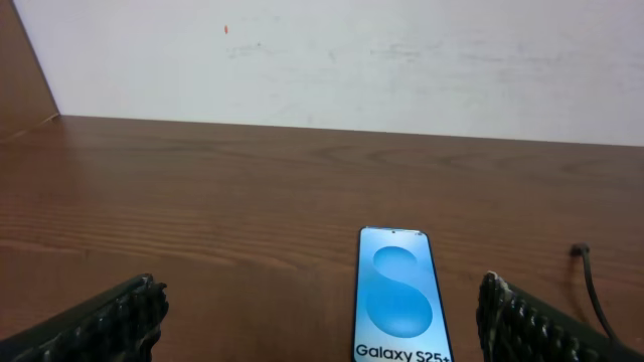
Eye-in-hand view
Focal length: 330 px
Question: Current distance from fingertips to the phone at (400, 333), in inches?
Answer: 7.6

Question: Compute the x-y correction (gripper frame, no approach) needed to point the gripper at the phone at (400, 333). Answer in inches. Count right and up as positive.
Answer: [2.4, -5.8]

